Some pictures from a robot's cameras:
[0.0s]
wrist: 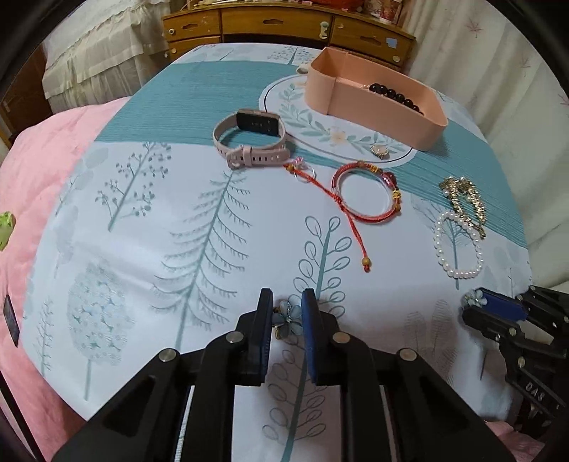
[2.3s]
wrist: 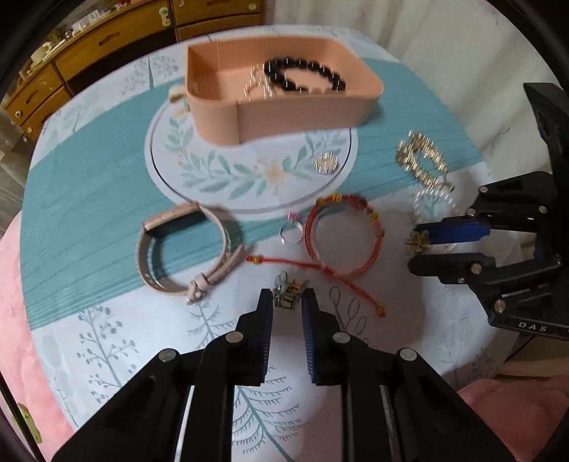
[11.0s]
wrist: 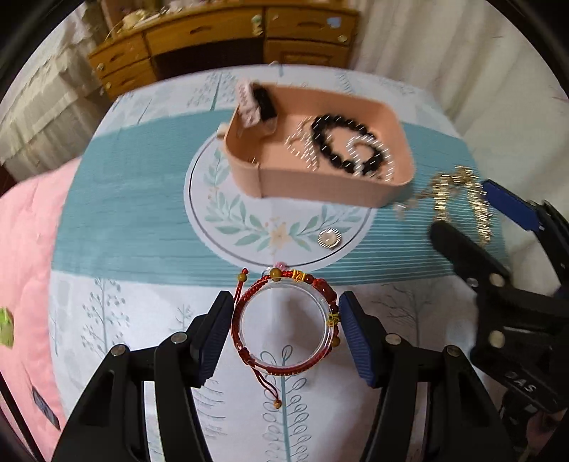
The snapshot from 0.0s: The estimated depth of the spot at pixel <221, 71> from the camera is 10.1 inches.
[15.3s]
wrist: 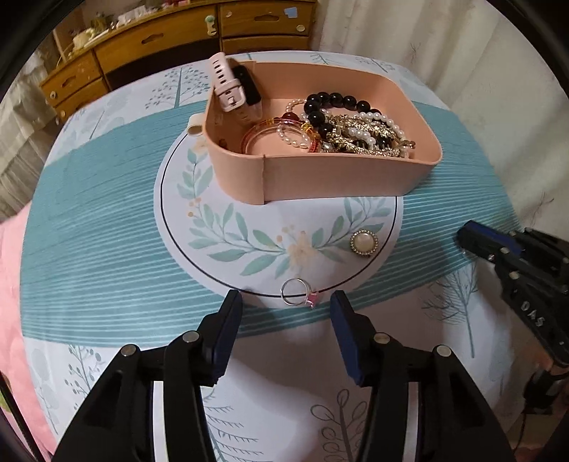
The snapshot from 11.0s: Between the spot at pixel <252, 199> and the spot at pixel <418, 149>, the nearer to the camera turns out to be the spot at pixel <252, 199>.
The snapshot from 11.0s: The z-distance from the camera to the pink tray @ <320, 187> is 7.2 inches.
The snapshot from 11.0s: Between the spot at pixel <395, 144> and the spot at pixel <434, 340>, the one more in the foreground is the spot at pixel <434, 340>.
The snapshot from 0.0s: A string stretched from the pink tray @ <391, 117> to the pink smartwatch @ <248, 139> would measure 6.1 inches.
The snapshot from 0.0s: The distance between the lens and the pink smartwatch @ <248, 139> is 7.6 inches.
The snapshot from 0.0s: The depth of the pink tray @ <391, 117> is 7.4 inches.
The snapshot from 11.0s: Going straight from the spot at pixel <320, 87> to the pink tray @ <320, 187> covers 8.4 inches.
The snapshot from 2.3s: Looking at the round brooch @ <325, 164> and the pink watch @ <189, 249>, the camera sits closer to the pink watch.
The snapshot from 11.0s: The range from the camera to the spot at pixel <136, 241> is 7.4 inches.
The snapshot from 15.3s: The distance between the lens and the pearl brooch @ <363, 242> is 5.6 inches.
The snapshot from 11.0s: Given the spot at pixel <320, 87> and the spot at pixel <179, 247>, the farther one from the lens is the spot at pixel <320, 87>.
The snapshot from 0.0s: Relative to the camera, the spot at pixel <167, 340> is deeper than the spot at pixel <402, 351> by 2.2 inches.
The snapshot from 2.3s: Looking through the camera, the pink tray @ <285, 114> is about 5.9 inches away.
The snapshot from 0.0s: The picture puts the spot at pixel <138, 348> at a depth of 4.6 inches.
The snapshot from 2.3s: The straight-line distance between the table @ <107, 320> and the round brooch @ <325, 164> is 8.7 inches.
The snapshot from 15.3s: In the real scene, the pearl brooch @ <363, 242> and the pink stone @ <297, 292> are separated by 2.2 inches, point to point.
